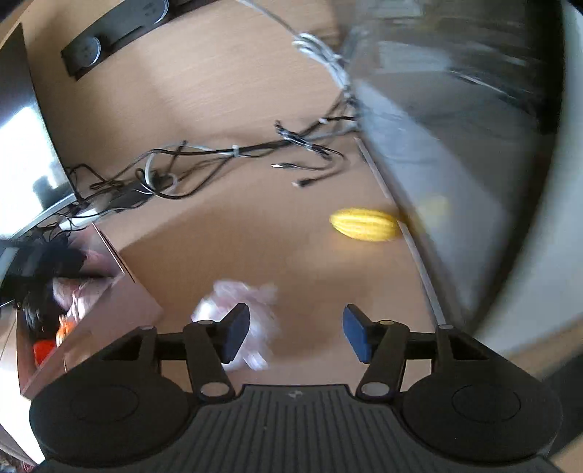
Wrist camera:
1. Along the viewing direction, how far away is the surface at (105,220)?
(A) 104 centimeters
(B) 22 centimeters
(C) 48 centimeters
C
2. How much distance lies between the surface at (105,220) and the surface at (381,263), point to point?
(A) 80 centimeters
(B) 54 centimeters
(C) 118 centimeters
B
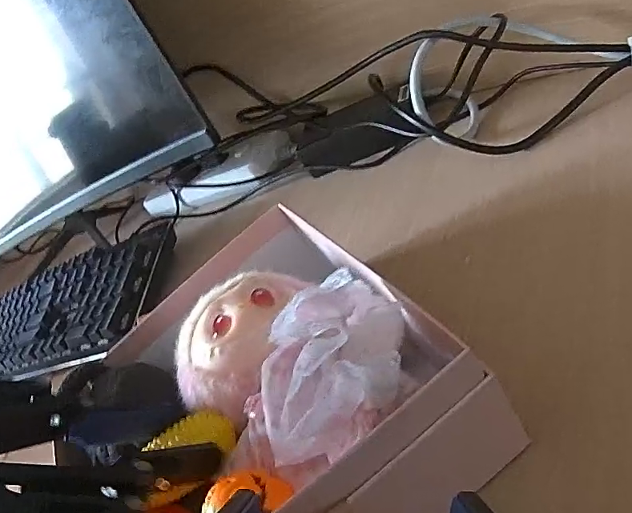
3. Along the viewing direction, how far away is the surface at (612,222)?
(A) 49 centimeters
(B) 79 centimeters
(C) 30 centimeters
C
4. How much distance lies between the surface at (146,485) and the surface at (602,126), point to point?
(A) 16 centimeters
(B) 35 centimeters
(C) 24 centimeters
B
